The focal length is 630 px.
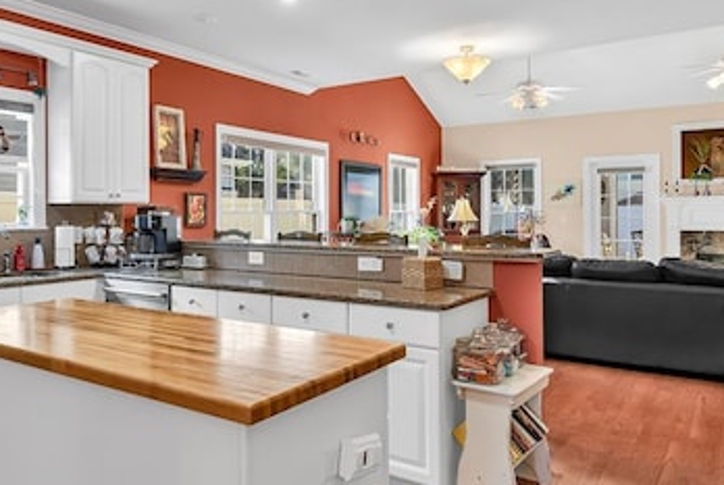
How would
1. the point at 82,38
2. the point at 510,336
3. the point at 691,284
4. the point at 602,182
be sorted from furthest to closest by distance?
the point at 602,182 → the point at 691,284 → the point at 82,38 → the point at 510,336

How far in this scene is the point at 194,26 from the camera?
451 centimetres

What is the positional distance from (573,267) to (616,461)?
95.3 inches

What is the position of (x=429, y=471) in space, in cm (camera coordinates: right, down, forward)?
(27, 99, 287)

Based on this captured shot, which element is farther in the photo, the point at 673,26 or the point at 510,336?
the point at 673,26

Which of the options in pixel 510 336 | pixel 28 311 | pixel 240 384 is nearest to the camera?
pixel 240 384

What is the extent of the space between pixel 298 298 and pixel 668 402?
9.27 feet

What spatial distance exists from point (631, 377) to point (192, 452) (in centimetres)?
461

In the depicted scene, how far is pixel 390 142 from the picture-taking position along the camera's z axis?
8.95m

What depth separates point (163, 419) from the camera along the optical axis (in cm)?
131

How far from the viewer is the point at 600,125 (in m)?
9.61

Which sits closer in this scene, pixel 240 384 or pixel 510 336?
pixel 240 384

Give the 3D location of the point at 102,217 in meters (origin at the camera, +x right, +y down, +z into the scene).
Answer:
(-1.96, -0.19, 4.54)

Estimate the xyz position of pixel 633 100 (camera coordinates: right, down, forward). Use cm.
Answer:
(364, -196, 925)

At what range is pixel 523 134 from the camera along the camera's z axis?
10105 millimetres

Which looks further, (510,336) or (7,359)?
(510,336)

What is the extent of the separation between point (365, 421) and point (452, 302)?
1.30m

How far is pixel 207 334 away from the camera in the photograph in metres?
1.82

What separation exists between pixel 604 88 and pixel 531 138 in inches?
51.1

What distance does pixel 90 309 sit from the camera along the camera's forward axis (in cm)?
220

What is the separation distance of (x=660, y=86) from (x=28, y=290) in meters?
8.26

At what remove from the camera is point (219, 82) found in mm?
5621

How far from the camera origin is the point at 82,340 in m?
1.65
